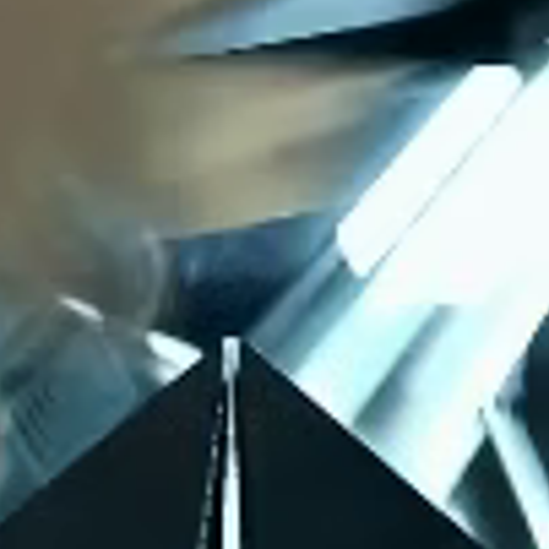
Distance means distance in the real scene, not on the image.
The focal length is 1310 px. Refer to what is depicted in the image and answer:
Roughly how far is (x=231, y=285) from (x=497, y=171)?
0.706ft

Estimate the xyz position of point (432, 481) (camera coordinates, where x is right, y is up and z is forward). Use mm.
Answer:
(79, -104, 669)

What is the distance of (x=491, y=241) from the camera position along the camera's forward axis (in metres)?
0.739

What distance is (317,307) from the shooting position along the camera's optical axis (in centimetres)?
63.7

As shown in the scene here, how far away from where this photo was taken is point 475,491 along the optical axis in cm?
72.0

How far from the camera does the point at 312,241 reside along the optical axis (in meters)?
0.633

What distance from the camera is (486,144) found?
731mm

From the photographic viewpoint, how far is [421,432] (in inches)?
26.72

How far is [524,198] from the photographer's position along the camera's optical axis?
2.501 ft

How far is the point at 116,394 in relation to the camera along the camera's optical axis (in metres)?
0.542

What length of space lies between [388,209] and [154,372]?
0.178 meters

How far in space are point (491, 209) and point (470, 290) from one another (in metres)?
0.049

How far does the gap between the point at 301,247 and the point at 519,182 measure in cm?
18.6

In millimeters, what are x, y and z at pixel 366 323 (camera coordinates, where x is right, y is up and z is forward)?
(46, -24, 652)

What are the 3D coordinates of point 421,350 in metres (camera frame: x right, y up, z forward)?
(0.076, -0.040, 0.690)

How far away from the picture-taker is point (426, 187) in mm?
701

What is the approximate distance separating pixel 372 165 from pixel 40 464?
24.5cm
